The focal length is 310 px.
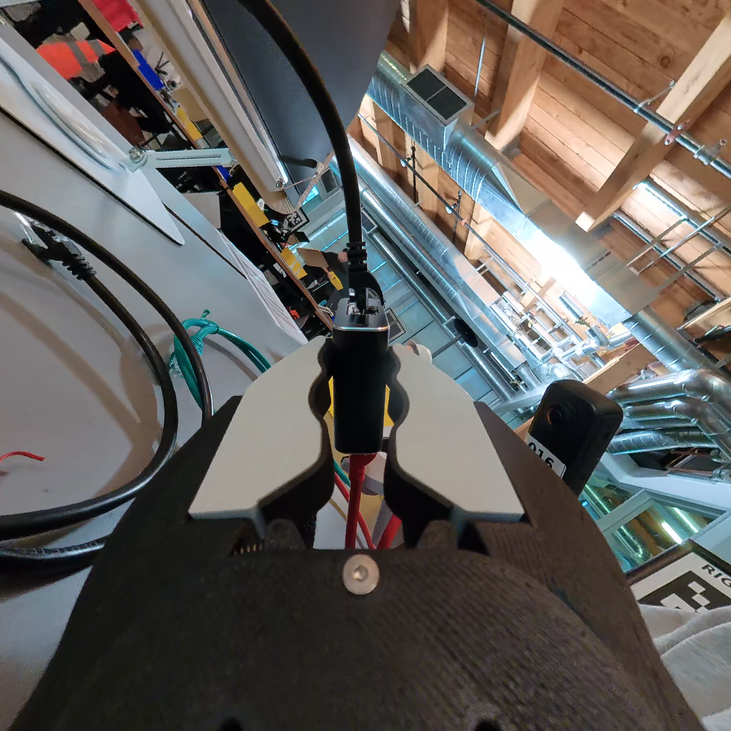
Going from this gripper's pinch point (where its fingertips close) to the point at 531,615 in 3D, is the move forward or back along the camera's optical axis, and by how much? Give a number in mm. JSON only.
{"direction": "back", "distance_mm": 99}

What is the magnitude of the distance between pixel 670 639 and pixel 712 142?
10.280ft

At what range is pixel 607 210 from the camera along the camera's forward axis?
2.558 metres

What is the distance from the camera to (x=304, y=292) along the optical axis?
301.1 centimetres

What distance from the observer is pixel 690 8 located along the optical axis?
1.737m

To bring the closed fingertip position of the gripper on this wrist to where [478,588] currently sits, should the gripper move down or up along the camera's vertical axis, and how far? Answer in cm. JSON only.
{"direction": "down", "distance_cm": 4.4}

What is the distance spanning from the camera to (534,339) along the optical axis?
4738 millimetres

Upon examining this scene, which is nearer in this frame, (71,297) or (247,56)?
(71,297)

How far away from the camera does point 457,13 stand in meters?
2.941

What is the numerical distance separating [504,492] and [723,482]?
4141 mm

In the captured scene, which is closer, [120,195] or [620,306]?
[120,195]

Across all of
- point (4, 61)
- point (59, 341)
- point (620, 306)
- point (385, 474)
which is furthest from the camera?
point (620, 306)

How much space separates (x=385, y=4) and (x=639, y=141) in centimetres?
253.0

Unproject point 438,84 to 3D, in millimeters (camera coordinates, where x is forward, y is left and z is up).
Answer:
(2813, -665, 2575)

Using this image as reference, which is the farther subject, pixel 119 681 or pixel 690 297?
pixel 690 297

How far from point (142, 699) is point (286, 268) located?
8.707 ft

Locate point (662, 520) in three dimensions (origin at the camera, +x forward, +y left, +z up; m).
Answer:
(3.417, -3.306, -1.724)

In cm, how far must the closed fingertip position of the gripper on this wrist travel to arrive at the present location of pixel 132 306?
16.4

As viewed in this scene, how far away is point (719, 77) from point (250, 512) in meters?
2.898

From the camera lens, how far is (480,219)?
4.183 meters

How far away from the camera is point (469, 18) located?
286.4 cm

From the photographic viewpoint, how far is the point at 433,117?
108.08 inches

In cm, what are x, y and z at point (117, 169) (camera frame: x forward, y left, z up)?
(32.6, 26.4, 20.8)

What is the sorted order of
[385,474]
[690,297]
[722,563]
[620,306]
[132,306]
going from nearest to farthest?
[385,474], [132,306], [722,563], [620,306], [690,297]

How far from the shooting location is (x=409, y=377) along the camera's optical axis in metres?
0.103

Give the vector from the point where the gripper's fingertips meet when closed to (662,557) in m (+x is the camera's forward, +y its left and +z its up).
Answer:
(0.575, -0.699, -0.461)

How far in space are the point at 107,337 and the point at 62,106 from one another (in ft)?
0.954
